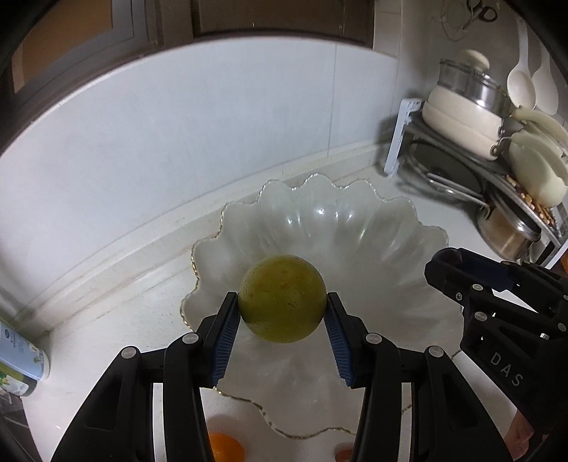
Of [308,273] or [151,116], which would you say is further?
[151,116]

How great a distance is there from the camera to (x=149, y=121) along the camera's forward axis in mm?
165

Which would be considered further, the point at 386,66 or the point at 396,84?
the point at 396,84

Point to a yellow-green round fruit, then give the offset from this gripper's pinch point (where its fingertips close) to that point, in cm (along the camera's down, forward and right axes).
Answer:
[282,299], offset (-0.9, -3.4, 0.1)

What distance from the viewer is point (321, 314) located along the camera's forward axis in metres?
0.107

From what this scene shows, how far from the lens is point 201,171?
9.56 inches

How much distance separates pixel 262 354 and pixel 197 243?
0.403ft

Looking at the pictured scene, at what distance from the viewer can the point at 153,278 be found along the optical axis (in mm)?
259

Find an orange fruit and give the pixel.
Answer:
[225,448]

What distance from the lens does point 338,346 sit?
85mm

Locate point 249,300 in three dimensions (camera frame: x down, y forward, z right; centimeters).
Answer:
(2.8, 10.1, -1.5)

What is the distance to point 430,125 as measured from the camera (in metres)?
0.279

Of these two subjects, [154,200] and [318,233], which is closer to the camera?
[154,200]

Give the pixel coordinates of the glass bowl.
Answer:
(355, 227)

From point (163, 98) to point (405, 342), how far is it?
1.144 ft

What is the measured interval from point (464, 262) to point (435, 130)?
0.290 m

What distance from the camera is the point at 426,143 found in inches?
16.08

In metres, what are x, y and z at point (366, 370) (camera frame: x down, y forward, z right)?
(0.045, 0.063, 0.030)

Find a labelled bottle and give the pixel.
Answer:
[21, 359]

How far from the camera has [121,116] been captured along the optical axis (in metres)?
0.142

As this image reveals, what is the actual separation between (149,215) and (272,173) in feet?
0.592
